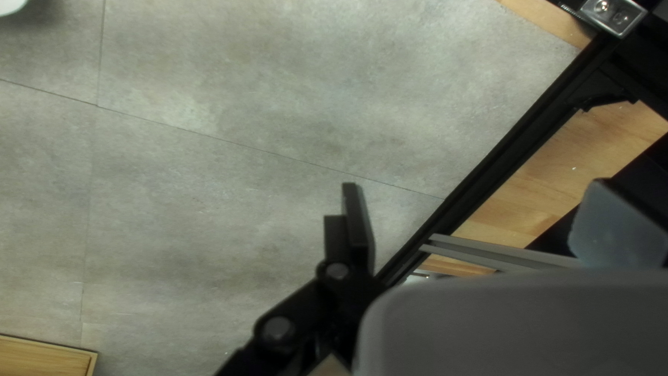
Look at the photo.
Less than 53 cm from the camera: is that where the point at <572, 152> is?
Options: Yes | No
Yes

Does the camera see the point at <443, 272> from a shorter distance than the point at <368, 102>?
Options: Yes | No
No

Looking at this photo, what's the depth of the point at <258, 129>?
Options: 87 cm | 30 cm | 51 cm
30 cm

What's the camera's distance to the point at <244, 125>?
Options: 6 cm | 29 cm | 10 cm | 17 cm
29 cm

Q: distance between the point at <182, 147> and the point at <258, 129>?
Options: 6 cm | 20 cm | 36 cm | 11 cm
6 cm

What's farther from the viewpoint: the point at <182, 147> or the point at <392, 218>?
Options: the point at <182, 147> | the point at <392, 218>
the point at <392, 218>

